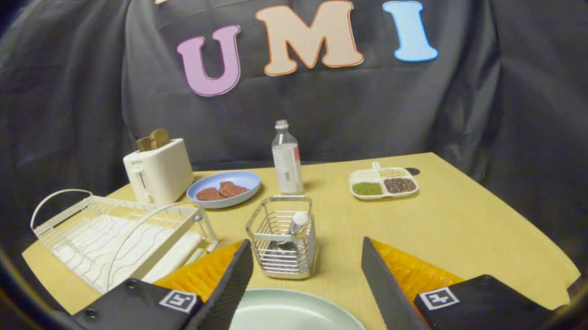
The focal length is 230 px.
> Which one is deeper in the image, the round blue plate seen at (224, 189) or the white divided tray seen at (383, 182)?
The round blue plate
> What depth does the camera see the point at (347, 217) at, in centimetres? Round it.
Approx. 44 cm
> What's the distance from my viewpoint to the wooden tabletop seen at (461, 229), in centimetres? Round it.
Approx. 31 cm
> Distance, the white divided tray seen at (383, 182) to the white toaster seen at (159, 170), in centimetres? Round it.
Approx. 59 cm
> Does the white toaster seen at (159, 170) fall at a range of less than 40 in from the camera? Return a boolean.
True
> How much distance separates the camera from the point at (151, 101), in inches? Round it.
Approx. 35 in
